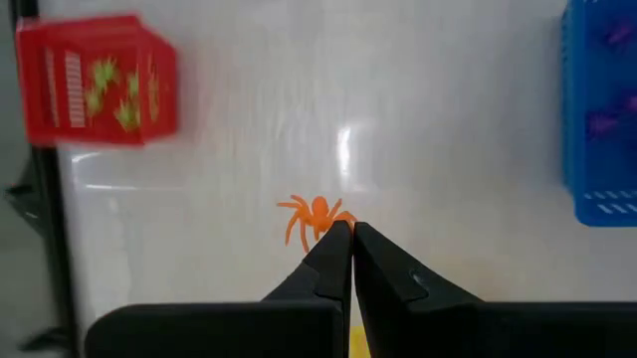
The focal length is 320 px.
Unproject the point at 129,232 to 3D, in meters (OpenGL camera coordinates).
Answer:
(-0.204, -0.054, -0.341)

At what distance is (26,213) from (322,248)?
450 mm

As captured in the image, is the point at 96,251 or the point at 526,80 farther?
the point at 96,251

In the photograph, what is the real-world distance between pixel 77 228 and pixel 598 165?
0.494 metres

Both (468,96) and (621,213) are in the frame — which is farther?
(468,96)

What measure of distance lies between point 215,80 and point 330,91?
116 mm

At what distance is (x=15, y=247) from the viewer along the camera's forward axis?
1.246 feet

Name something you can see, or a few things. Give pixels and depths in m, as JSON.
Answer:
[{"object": "orange spider", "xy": [316, 216], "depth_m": 0.286}]

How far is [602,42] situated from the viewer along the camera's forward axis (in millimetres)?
221

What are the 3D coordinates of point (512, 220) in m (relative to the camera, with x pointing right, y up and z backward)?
(0.146, -0.029, -0.245)

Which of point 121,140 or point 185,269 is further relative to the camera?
point 185,269

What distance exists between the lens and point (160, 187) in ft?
1.078

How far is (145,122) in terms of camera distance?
0.918ft

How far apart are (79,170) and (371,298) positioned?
1.311 ft

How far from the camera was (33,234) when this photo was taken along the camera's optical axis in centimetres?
37.4

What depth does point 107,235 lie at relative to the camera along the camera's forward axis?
0.349m

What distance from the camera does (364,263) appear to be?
0.084 m

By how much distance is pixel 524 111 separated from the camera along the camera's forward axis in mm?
240
